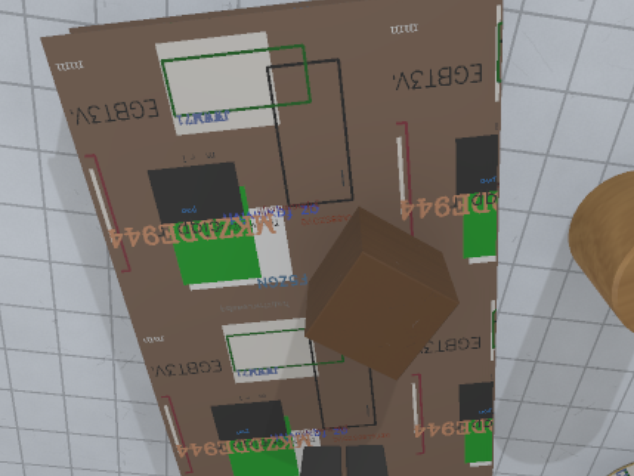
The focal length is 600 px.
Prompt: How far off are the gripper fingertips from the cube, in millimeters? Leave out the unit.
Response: 67

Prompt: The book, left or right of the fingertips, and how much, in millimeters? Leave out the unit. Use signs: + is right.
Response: -27

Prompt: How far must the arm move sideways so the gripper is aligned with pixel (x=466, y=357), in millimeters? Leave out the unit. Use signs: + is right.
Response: 52

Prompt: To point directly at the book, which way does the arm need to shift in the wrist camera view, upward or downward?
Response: up

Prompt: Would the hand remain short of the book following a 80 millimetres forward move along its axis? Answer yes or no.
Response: yes

